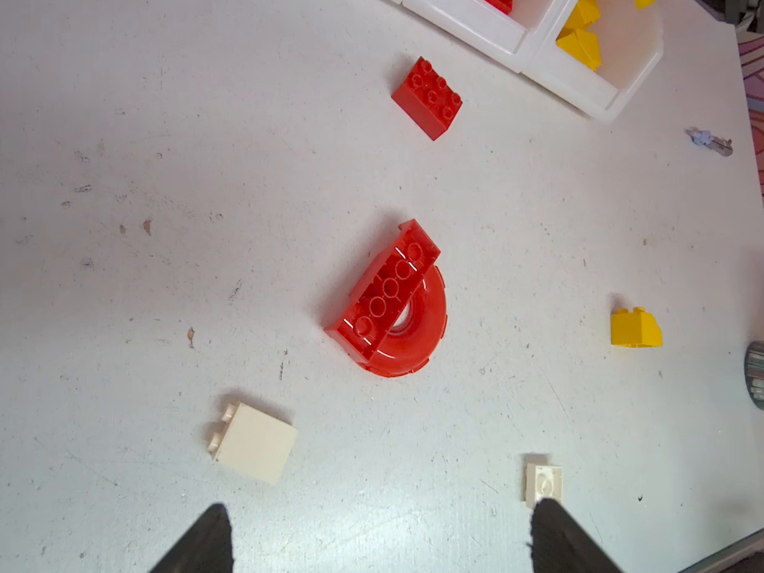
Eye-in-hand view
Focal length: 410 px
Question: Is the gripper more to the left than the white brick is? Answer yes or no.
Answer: no

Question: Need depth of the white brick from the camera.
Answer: roughly 23.1 cm

